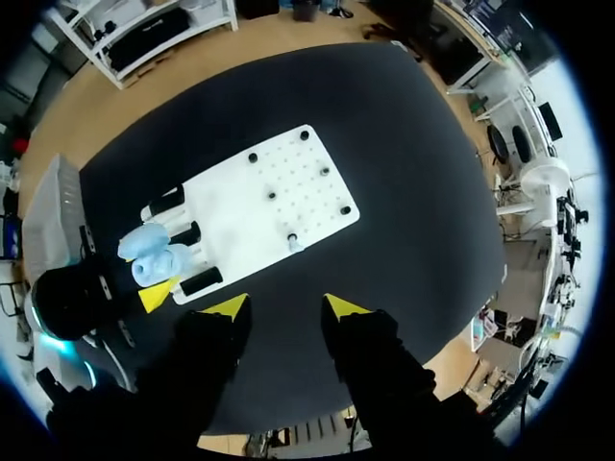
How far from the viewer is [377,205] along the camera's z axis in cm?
28.3

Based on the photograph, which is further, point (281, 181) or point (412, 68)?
point (412, 68)

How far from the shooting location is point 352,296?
0.890 ft

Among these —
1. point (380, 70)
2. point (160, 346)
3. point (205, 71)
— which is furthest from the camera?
point (380, 70)

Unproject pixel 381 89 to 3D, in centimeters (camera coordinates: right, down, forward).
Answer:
(16.6, -25.8, 30.2)

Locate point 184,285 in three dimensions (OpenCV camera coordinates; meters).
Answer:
(-0.143, 0.080, 0.230)

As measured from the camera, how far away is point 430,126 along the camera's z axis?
304 millimetres

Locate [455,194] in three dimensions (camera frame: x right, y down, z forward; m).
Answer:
(0.308, -0.057, 0.296)

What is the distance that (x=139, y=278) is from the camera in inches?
4.77

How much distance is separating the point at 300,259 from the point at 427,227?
0.712 feet

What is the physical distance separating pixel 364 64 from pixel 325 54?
8.4 centimetres

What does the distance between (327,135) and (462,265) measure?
1.143 feet

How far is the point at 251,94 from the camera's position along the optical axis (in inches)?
11.17

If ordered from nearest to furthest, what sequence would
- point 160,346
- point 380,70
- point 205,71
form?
point 160,346
point 205,71
point 380,70

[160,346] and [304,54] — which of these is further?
[304,54]

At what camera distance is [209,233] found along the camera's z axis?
260 millimetres

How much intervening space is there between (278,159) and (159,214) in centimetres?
19.5

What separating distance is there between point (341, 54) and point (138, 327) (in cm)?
65.0

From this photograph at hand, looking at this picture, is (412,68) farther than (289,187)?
Yes

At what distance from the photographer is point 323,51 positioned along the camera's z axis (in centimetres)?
30.1

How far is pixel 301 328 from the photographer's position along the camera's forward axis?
0.264 meters

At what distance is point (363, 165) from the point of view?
0.938 feet

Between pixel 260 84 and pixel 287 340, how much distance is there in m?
0.411
